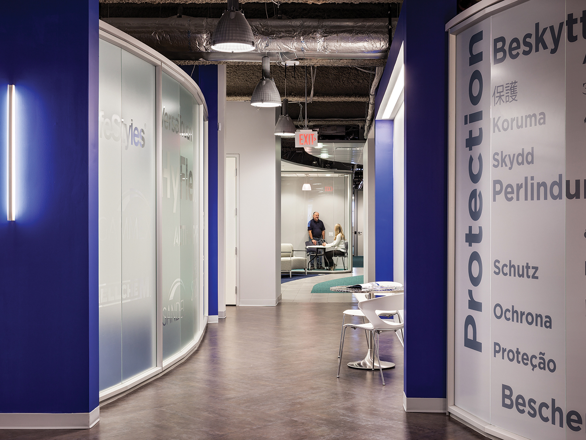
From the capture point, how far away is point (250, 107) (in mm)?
9417

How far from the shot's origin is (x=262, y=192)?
9335 mm

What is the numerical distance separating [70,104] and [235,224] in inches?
231

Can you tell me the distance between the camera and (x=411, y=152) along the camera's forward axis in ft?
13.0

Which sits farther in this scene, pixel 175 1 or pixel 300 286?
pixel 300 286

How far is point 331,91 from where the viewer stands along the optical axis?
10656 millimetres

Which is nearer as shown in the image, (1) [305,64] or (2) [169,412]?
(2) [169,412]

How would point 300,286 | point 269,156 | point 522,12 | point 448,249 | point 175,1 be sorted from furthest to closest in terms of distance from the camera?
1. point 300,286
2. point 269,156
3. point 175,1
4. point 448,249
5. point 522,12

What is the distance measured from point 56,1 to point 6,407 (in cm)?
298

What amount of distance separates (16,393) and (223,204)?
479 cm

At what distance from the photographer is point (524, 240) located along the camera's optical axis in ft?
10.6

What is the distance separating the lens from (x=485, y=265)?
3.56 meters

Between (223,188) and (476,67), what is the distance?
505cm

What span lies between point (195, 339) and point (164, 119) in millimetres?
2755

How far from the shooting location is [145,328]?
4.58 metres

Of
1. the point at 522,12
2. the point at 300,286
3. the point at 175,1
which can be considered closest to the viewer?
the point at 522,12

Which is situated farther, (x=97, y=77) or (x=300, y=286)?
(x=300, y=286)

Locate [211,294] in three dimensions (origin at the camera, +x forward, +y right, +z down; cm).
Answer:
(775, -129, 117)

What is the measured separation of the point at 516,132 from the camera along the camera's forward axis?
3.31 meters

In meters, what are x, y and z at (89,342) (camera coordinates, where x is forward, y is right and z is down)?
(3.54, -1.47, 0.89)

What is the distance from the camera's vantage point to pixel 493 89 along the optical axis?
3485 millimetres

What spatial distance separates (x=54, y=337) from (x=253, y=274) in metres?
5.87

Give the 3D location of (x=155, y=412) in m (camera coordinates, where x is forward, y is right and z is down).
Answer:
(3.83, -1.07, 1.50)
